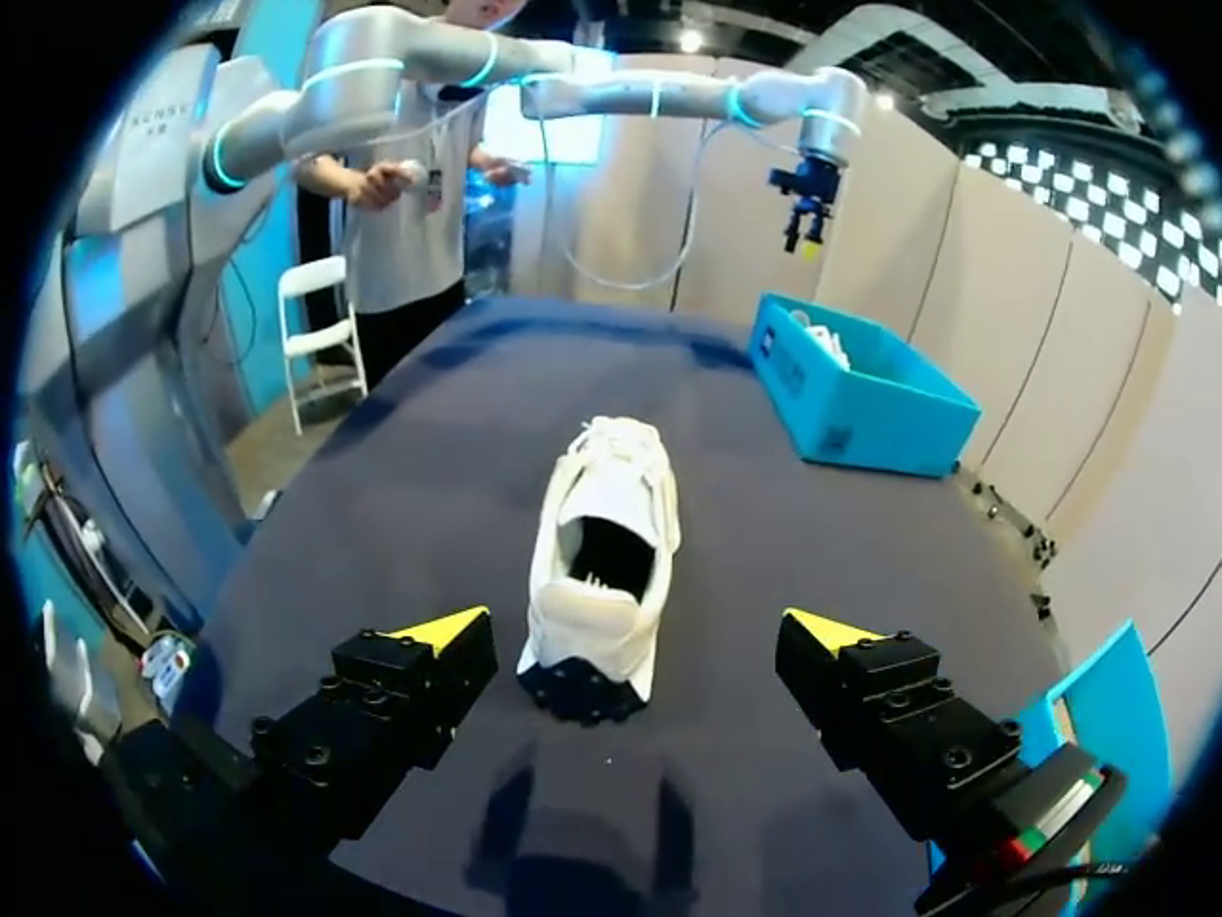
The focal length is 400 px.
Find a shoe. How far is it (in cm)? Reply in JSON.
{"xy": [579, 621], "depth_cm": 18.6}
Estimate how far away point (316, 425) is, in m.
1.599
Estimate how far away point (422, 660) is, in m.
0.073
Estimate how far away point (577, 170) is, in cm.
160.2
